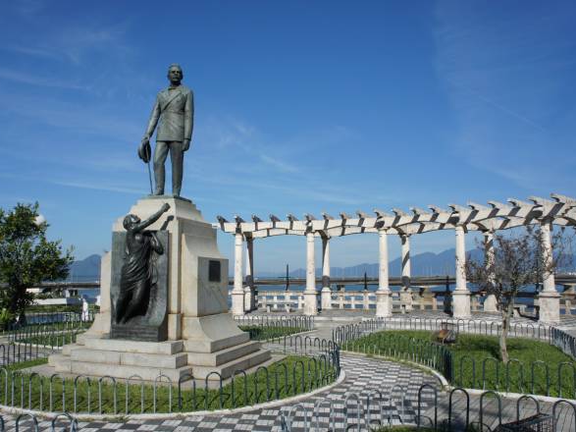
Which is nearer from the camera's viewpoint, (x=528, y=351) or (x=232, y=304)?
(x=528, y=351)

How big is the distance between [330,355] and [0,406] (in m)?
8.00

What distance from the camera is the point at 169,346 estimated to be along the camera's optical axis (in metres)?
10.5

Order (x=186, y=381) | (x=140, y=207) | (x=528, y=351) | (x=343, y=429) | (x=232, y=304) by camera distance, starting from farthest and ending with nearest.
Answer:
(x=232, y=304), (x=528, y=351), (x=140, y=207), (x=186, y=381), (x=343, y=429)

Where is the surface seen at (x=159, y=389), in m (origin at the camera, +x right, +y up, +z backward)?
(-2.57, -3.46, -9.79)

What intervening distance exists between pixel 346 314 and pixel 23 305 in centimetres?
1807

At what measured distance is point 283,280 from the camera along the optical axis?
72120mm

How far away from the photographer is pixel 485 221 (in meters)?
29.9

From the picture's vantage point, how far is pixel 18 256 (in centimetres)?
2409

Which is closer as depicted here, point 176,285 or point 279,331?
point 176,285

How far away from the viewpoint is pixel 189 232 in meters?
12.2

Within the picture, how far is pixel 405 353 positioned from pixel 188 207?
8.19 meters

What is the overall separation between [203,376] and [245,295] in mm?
22300

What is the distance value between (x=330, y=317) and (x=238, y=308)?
6.23 metres

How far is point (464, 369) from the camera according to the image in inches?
495

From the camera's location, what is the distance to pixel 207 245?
12.8 m

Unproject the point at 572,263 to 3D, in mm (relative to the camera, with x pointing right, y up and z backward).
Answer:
(10833, -1814, -18825)

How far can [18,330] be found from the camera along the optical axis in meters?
22.8

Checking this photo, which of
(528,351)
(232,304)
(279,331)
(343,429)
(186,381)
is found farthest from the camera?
(232,304)

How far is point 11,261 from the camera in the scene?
2385 centimetres

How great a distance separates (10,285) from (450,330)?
2050cm

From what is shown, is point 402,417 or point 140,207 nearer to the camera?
point 402,417

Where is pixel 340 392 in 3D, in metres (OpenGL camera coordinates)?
(1.14, -3.81, -10.64)
